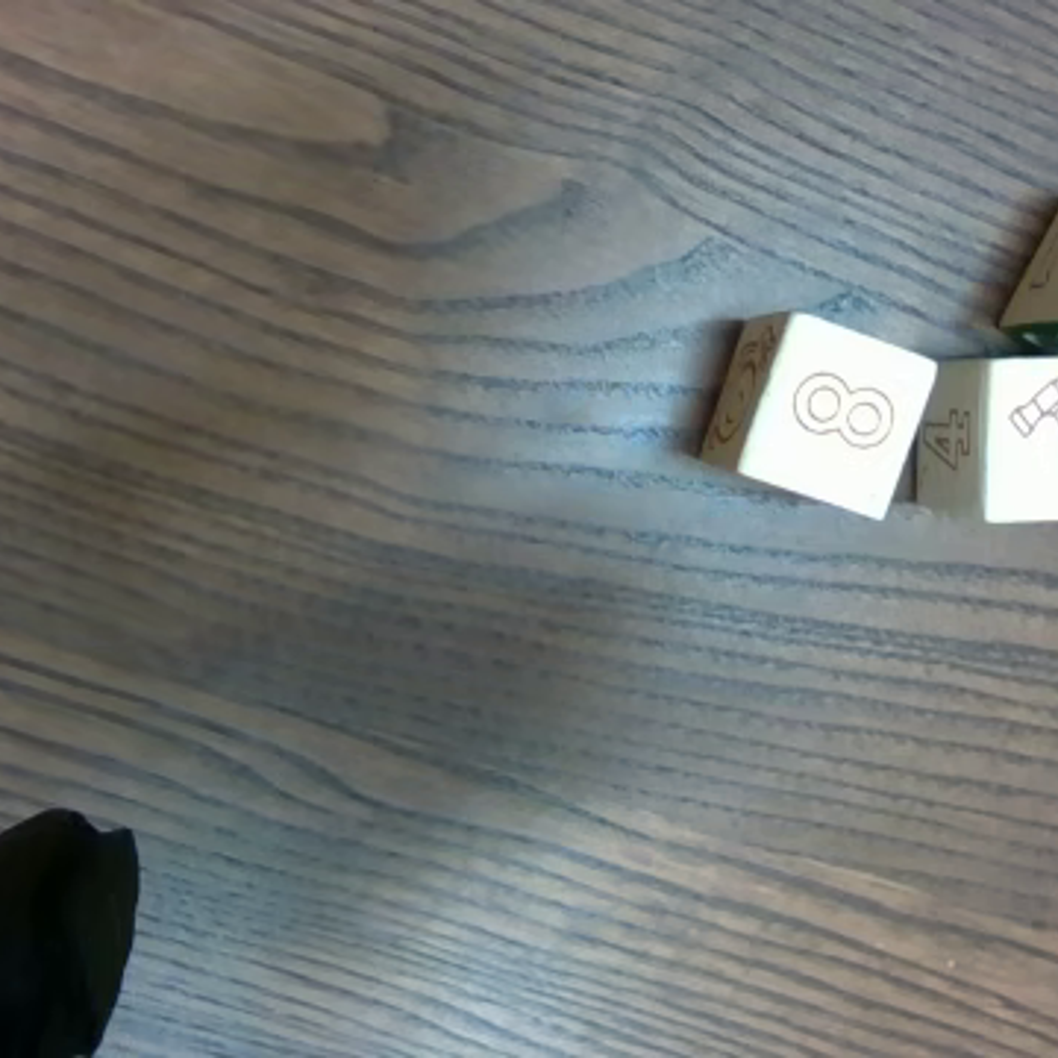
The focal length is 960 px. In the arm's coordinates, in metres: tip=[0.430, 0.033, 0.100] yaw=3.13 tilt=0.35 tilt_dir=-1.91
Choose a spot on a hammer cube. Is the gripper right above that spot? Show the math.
Hammer cube: at (1027, 430)
Spot straight below the gripper: (501, 631)
Gap right in the picture: about 0.094 m
Gap up in the picture: about 0.043 m
Picture right, in the arm's axes = (cos(yaw), sin(yaw)) = (cos(3.13), sin(3.13)) = (-1.000, 0.012)
Picture up, in the arm's axes = (-sin(yaw), cos(yaw)) = (-0.012, -1.000)
Move = gap right * picture right + gap up * picture up = 0.094 * (-1.000, 0.012) + 0.043 * (-0.012, -1.000) = (-0.095, -0.042) m
Goal = tip + move = (0.430, 0.033) + (-0.095, -0.042) = (0.335, -0.009) m
Length of the move = sqrt((-0.095)^2 + (-0.042)^2) = 0.104 m
Lined up (within 0.02 m)? 0.104 >= 0.02, so no
